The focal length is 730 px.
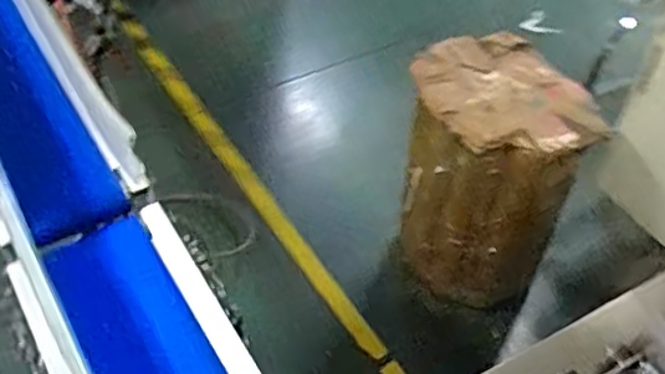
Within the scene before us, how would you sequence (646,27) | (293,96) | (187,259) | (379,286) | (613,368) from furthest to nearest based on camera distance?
(293,96)
(379,286)
(646,27)
(187,259)
(613,368)

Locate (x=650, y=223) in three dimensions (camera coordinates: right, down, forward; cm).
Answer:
(74.5, 8.4, 168.1)

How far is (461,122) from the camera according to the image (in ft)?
4.516

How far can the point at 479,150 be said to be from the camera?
1348 mm

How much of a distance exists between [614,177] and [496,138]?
467 millimetres

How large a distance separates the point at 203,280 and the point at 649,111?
43.29 inches

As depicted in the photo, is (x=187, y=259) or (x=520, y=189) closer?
(x=187, y=259)

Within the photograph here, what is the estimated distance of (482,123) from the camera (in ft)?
4.506

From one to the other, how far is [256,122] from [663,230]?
4.201 ft

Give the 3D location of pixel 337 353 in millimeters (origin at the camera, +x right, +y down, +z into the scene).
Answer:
(11, 375, 1635)

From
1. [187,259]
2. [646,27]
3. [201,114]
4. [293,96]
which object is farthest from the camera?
[293,96]

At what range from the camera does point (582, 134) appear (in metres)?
1.313

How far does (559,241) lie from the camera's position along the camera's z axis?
5.938ft

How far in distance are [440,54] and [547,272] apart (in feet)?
2.392

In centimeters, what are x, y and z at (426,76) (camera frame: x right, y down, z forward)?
(18.8, -22.0, 145.1)

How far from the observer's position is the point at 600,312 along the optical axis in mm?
793

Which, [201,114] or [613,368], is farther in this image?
[201,114]

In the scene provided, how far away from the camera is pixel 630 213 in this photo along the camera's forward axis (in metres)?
1.691

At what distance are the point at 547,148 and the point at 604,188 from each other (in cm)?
46.1

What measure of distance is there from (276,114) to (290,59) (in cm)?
66.3

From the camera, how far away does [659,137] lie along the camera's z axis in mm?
1526

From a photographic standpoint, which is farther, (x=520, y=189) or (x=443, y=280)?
(x=443, y=280)

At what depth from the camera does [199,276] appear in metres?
0.800
